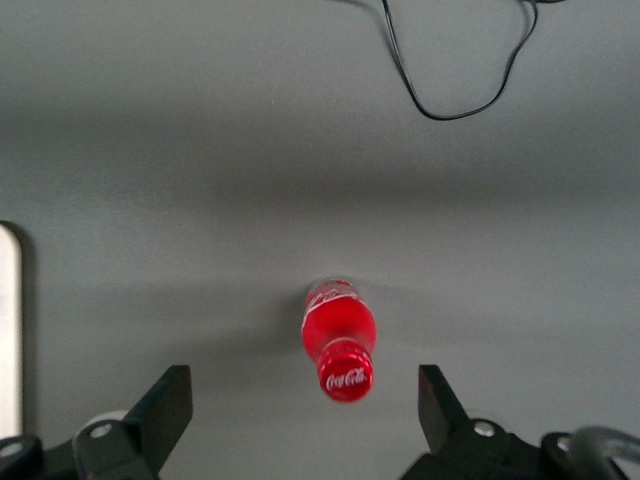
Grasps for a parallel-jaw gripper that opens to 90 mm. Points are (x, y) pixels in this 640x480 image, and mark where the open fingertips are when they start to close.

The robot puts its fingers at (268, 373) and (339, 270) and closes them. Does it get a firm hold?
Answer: No

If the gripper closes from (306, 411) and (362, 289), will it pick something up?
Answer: Yes

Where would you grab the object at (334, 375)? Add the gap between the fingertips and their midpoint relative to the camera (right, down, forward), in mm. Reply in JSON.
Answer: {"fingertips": [[294, 354], [381, 330]], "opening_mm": 49, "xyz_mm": [8, 56, 210]}

